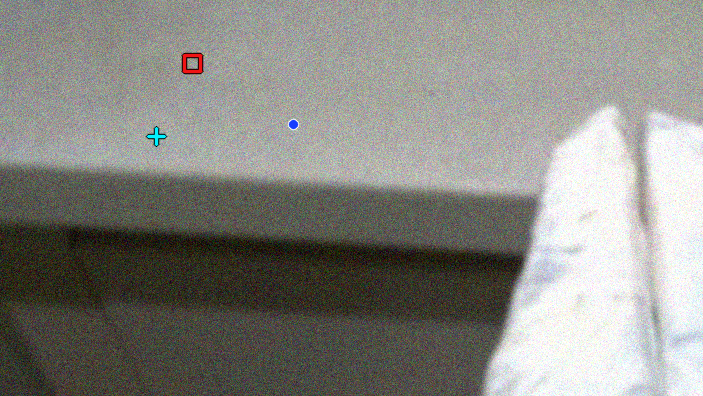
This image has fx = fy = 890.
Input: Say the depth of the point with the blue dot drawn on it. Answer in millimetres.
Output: 417 millimeters
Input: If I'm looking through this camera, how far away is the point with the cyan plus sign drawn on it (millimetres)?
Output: 425 millimeters
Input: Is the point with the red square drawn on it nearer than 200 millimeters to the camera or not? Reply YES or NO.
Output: NO
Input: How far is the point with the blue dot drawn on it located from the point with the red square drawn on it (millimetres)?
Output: 72 millimeters
